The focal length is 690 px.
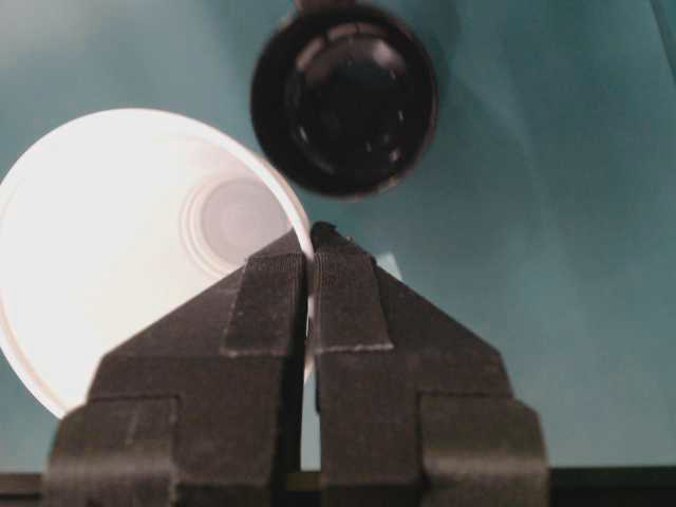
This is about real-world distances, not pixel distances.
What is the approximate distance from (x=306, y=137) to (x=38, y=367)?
176mm

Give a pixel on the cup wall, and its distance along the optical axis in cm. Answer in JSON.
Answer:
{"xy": [136, 243], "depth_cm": 18.3}

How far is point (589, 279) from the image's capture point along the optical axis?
1.067 feet

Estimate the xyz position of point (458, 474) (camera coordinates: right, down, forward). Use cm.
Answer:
(1.4, 2.3, 7.5)

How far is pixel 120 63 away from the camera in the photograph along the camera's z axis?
0.34m

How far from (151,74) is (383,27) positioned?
126mm

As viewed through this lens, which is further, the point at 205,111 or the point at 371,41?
the point at 205,111

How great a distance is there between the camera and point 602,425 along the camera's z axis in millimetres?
340

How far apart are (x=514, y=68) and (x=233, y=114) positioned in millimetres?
134

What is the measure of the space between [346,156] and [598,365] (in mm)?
159

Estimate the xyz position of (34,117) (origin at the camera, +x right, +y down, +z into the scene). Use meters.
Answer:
(-0.154, -0.075, 0.354)

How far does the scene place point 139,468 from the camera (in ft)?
0.24

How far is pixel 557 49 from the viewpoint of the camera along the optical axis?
0.996 ft

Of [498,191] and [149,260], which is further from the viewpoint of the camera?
[498,191]

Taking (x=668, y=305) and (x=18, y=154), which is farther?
(x=18, y=154)

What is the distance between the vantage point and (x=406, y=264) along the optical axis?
337 mm

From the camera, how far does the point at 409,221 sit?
0.33 m

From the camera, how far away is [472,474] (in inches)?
2.96
